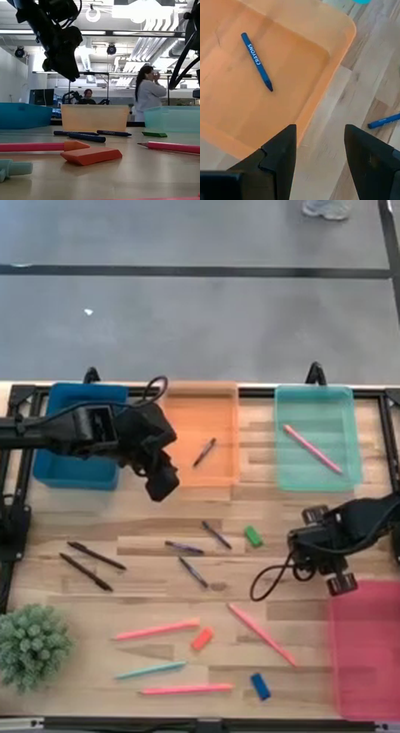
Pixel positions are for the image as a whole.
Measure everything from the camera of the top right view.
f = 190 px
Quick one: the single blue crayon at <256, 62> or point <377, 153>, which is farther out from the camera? I'd go with the single blue crayon at <256, 62>.
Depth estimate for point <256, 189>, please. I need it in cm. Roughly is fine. Estimated at 4 cm.
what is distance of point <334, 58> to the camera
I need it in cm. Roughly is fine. Roughly 27 cm.
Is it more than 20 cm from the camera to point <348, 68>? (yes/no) Yes.
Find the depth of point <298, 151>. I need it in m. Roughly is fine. Depth: 0.24 m.
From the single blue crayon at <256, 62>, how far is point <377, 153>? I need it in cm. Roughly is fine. About 21 cm, straight-line.
